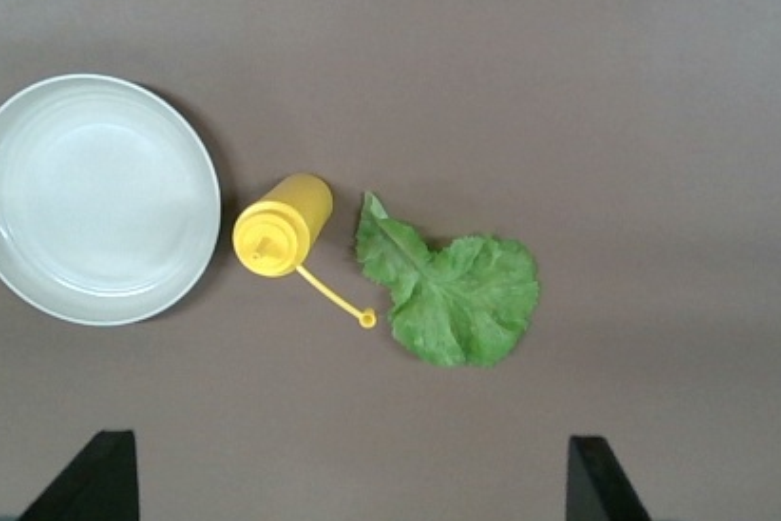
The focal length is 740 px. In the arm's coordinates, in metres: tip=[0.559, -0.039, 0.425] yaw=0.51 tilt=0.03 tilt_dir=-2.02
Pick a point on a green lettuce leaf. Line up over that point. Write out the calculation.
Green lettuce leaf: at (464, 297)
Spot straight below the gripper: (401, 190)
Error right in the image ≈ 0.049 m
Error up in the image ≈ -0.083 m
Image right, in the arm's axes = (cos(yaw), sin(yaw)) = (cos(0.51), sin(0.51)) = (0.873, 0.488)
Image up, in the arm's axes = (-sin(yaw), cos(yaw)) = (-0.488, 0.873)
Move = error right · image right + error up · image up = 0.049 · (0.873, 0.488) + (-0.083) · (-0.488, 0.873) = (0.083, -0.049) m
Goal = tip + move = (0.559, -0.039) + (0.083, -0.049) = (0.642, -0.088) m
Length of the move = √(0.083² + (-0.049)²) = 0.096 m
Lined up to begin with (within 0.02 m)? 0.096 ≥ 0.02, so no
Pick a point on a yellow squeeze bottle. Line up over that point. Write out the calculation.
Yellow squeeze bottle: at (278, 231)
Spot straight below the gripper: (401, 190)
Error right in the image ≈ -0.070 m
Error up in the image ≈ -0.002 m
Image right, in the arm's axes = (cos(yaw), sin(yaw)) = (cos(0.51), sin(0.51)) = (0.873, 0.488)
Image up, in the arm's axes = (-sin(yaw), cos(yaw)) = (-0.488, 0.873)
Move = error right · image right + error up · image up = -0.070 · (0.873, 0.488) + (-0.002) · (-0.488, 0.873) = (-0.060, -0.036) m
Goal = tip + move = (0.559, -0.039) + (-0.060, -0.036) = (0.499, -0.075) m
Length of the move = √((-0.060)² + (-0.036)²) = 0.070 m
Lined up to begin with (within 0.02 m)? 0.070 ≥ 0.02, so no
